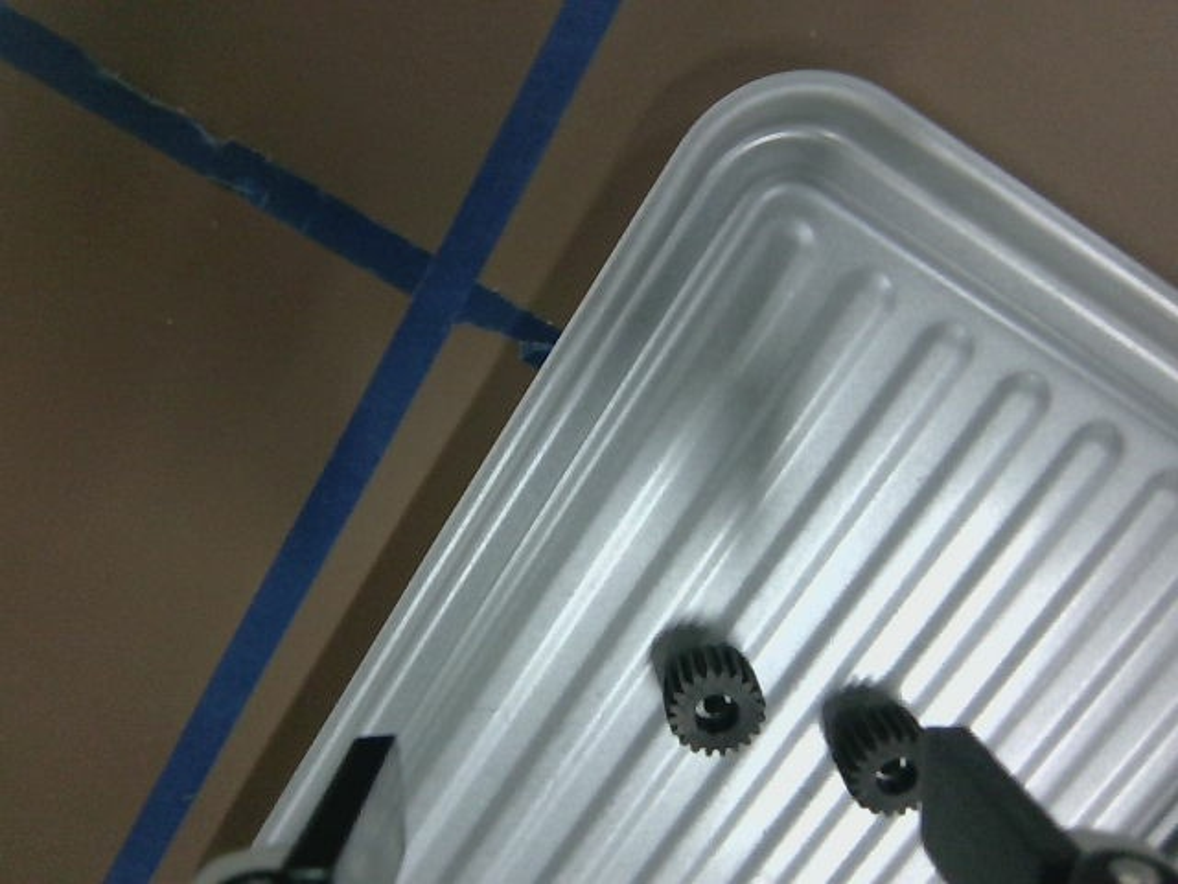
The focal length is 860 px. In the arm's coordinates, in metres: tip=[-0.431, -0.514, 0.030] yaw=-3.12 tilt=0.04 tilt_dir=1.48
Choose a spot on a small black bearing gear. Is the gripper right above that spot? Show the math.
Small black bearing gear: at (713, 700)
Spot straight below the gripper: (645, 671)
Gap right in the picture ≈ 0.014 m
Gap up in the picture ≈ -0.004 m
Picture right, in the arm's axes = (cos(yaw), sin(yaw)) = (cos(-3.12), sin(-3.12)) = (-1.000, -0.022)
Picture up, in the arm's axes = (-sin(yaw), cos(yaw)) = (0.022, -1.000)
Move = gap right × picture right + gap up × picture up = 0.014 × (-1.000, -0.022) + (-0.004) × (0.022, -1.000) = (-0.014, 0.004) m
Target = tip + move = (-0.431, -0.514) + (-0.014, 0.004) = (-0.445, -0.510) m
Distance to move = √((-0.014)² + 0.004²) = 0.015 m
Lined up (within 0.02 m)? 0.015 < 0.02, so yes
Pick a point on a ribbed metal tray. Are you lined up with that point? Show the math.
Ribbed metal tray: at (849, 422)
Spot straight below the gripper: (645, 671)
Gap right in the picture ≈ 0.044 m
Gap up in the picture ≈ 0.056 m
Picture right, in the arm's axes = (cos(yaw), sin(yaw)) = (cos(-3.12), sin(-3.12)) = (-1.000, -0.022)
Picture up, in the arm's axes = (-sin(yaw), cos(yaw)) = (0.022, -1.000)
Move = gap right × picture right + gap up × picture up = 0.044 × (-1.000, -0.022) + 0.056 × (0.022, -1.000) = (-0.043, -0.057) m
Target = tip + move = (-0.431, -0.514) + (-0.043, -0.057) = (-0.474, -0.571) m
Distance to move = √((-0.043)² + (-0.057)²) = 0.071 m
Lined up (within 0.02 m)? 0.071 ≥ 0.02, so no
